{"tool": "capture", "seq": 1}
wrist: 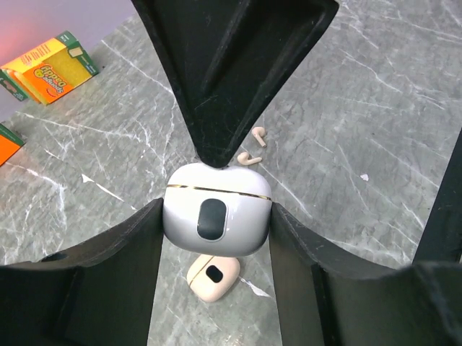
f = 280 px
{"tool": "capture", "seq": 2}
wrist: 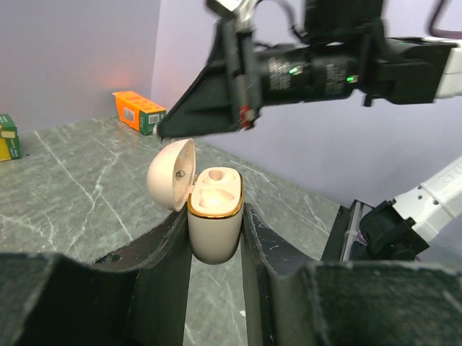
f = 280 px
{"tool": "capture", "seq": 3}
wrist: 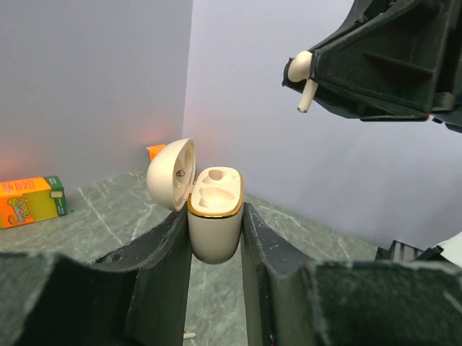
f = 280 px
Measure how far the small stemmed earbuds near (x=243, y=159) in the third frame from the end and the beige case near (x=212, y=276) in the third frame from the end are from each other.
About 154 millimeters, straight-line.
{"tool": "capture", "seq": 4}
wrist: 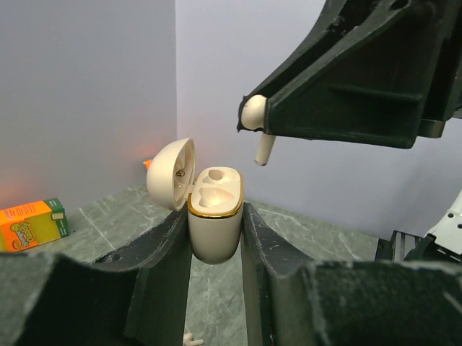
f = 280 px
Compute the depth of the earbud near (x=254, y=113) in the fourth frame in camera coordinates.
Somewhere near 122 millimeters.
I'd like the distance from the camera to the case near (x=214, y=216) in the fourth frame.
The depth is 106 millimeters.
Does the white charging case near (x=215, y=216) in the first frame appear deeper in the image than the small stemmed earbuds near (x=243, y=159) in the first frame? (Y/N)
N.
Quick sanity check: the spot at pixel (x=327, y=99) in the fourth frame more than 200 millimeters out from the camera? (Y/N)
N.
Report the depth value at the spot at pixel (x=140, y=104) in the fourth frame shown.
I'd say 837 millimeters.
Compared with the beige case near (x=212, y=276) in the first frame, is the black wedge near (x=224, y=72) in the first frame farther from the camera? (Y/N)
N.
